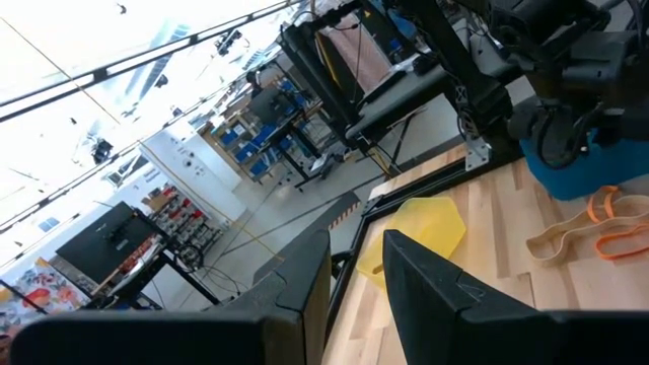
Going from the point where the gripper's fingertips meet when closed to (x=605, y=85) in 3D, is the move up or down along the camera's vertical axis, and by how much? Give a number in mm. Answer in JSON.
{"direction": "up", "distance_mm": 122}

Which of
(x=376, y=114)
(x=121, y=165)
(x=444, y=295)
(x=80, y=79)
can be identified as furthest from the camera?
(x=121, y=165)

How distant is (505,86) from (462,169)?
0.183 metres

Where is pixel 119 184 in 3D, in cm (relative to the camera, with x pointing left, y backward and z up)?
(295.4, -462.1, 2.4)

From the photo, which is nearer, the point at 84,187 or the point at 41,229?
the point at 41,229

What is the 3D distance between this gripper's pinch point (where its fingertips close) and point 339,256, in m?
0.672

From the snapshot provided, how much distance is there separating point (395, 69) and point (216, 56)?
4587 mm

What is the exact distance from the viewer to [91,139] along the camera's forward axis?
448.1cm

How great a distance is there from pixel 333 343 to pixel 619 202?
48.2cm

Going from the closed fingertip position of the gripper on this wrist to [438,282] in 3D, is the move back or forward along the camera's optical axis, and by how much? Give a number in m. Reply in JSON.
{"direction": "back", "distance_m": 0.040}

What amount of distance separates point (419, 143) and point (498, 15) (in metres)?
3.020

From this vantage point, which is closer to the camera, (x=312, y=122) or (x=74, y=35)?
(x=74, y=35)

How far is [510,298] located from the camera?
62 millimetres

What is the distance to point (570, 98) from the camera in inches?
15.77

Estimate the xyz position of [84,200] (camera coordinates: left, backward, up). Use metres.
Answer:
(3.258, -4.362, -0.195)

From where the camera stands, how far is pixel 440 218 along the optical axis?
1.821 ft

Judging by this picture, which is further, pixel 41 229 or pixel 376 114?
pixel 41 229

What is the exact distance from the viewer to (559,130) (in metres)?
0.421

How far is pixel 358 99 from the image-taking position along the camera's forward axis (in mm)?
1339

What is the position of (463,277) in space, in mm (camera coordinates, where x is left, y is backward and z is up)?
(-30, -72, -20)

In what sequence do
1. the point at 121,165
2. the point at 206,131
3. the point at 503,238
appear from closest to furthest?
the point at 503,238 → the point at 121,165 → the point at 206,131

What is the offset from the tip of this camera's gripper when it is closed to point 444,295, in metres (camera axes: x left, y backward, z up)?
(-0.013, 0.046, -0.002)

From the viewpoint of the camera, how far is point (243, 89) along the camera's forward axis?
211.79 inches

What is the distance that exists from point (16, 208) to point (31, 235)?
0.367 m

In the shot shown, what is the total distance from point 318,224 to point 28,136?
3.727m

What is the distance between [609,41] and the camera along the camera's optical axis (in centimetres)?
32.7

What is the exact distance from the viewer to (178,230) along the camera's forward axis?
4.911 m
